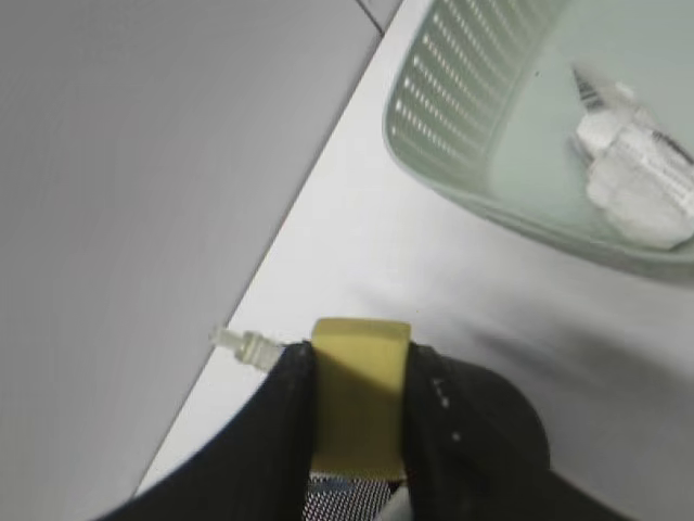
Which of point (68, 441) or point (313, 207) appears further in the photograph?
point (313, 207)

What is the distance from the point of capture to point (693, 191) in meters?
0.230

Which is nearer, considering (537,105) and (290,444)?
(290,444)

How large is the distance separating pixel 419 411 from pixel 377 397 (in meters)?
0.013

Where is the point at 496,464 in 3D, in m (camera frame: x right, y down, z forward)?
(0.020, 0.031, 0.073)

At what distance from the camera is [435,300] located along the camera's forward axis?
0.288 metres

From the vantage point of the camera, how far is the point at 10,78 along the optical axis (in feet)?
0.681

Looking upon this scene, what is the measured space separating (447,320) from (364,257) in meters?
0.065

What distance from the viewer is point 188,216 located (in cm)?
28.8

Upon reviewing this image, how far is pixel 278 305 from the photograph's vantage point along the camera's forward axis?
336mm

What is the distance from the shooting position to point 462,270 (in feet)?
0.935

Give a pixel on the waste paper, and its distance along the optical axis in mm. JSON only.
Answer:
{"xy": [640, 175], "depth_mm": 243}

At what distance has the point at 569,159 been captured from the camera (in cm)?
27.4

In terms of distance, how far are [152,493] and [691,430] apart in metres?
0.225

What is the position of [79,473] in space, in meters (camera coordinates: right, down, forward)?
(-0.146, 0.127, 0.293)

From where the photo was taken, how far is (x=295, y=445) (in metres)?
0.086

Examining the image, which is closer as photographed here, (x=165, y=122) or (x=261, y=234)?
(x=165, y=122)

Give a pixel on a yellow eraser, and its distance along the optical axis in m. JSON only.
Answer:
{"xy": [358, 417], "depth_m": 0.106}

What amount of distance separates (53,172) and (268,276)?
14.8 centimetres
